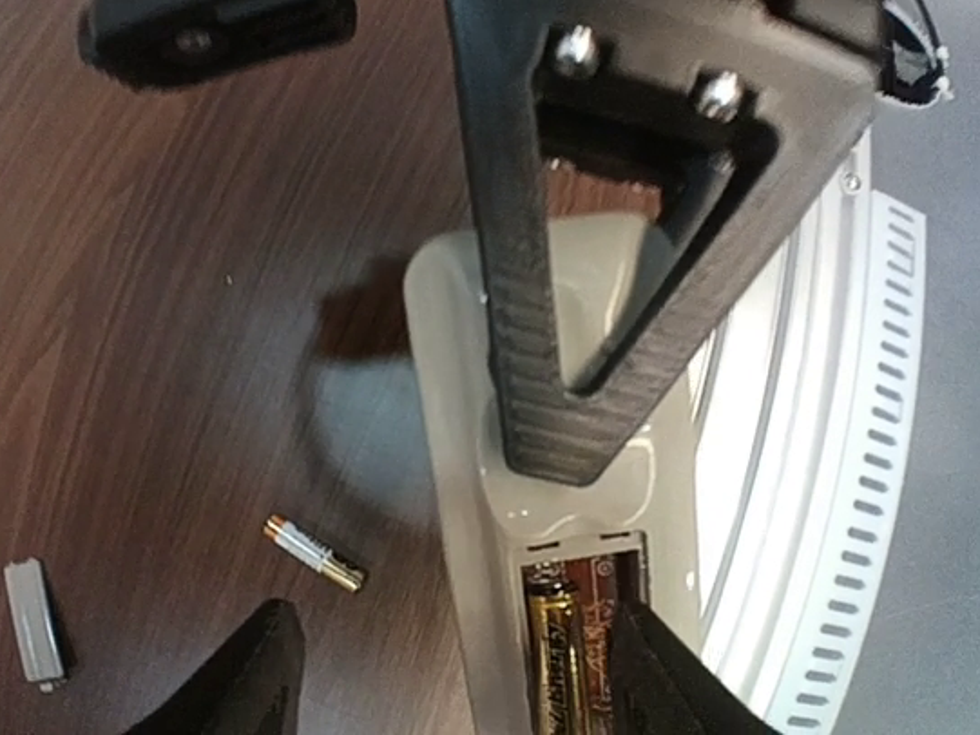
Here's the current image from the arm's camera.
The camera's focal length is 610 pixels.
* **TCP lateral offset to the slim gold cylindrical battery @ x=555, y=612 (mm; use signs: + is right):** 18
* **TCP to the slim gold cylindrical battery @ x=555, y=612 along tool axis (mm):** 7
